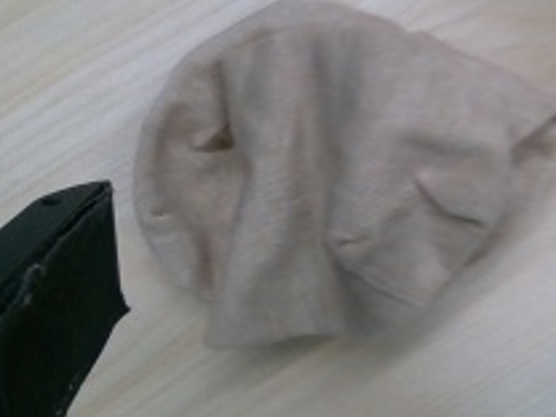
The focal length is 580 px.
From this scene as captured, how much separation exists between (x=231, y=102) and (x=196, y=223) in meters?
0.040

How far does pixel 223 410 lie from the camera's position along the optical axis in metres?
0.190

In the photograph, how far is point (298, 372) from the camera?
187 millimetres

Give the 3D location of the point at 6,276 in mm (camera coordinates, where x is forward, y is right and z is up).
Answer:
(70, -32, -8)

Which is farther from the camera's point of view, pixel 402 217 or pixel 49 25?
pixel 49 25

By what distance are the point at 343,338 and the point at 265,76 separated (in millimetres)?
86

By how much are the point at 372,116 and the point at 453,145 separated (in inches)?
0.97

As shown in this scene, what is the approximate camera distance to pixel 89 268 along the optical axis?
88 millimetres

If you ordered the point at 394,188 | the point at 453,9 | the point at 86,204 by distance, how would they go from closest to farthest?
1. the point at 86,204
2. the point at 394,188
3. the point at 453,9

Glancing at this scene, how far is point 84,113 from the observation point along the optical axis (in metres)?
0.202

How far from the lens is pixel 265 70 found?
0.176 meters

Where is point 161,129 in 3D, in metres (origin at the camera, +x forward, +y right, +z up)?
(0.197, -0.039, 0.027)

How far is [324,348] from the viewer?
18.7 cm

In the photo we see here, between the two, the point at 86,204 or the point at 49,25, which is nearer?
the point at 86,204

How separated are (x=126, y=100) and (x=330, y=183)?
0.078 meters

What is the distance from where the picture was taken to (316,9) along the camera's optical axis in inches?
7.52

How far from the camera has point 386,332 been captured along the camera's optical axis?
183 mm

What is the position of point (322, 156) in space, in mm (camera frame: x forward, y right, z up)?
(175, 14, 16)

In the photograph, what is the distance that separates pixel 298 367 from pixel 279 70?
0.093 meters

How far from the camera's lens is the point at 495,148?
16.7cm

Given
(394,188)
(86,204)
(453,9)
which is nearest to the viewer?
(86,204)

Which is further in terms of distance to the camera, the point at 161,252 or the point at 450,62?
the point at 161,252
